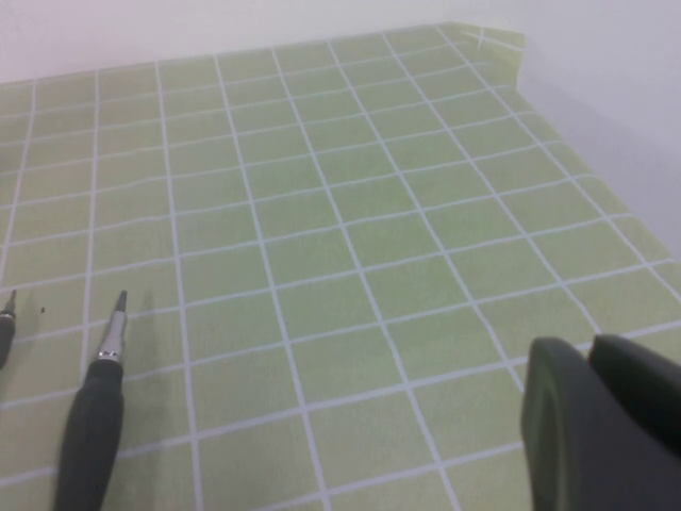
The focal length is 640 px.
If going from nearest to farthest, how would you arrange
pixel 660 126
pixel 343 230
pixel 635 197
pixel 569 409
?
pixel 569 409 → pixel 343 230 → pixel 660 126 → pixel 635 197

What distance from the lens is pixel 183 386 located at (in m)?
0.30

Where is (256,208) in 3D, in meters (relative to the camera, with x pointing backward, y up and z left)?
(-0.399, 0.038, 0.050)

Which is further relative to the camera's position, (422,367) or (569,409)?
(422,367)

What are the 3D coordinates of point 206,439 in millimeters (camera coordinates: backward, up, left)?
(-281, -74, 57)

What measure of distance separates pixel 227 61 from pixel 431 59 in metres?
0.17

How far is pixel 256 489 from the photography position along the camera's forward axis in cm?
26.3

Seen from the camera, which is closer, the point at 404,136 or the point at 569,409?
the point at 569,409

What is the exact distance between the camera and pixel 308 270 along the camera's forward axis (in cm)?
35.5

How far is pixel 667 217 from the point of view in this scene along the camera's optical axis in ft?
2.47

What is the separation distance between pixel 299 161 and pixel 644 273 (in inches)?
8.70

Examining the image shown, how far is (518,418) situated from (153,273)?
207 millimetres

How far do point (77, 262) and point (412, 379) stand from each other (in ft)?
0.67

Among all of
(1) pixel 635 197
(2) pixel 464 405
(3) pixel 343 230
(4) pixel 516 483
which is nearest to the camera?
(4) pixel 516 483

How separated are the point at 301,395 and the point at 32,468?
0.12 metres

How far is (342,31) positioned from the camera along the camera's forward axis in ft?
1.85

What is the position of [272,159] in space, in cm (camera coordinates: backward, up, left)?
(-43.7, 7.5, 4.4)

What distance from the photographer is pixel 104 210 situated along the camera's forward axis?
405mm

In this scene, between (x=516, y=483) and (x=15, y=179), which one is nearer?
(x=516, y=483)

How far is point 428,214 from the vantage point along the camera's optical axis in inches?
15.19

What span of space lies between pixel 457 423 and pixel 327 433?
56 mm

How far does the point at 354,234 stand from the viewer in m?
0.38

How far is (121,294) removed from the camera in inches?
13.72
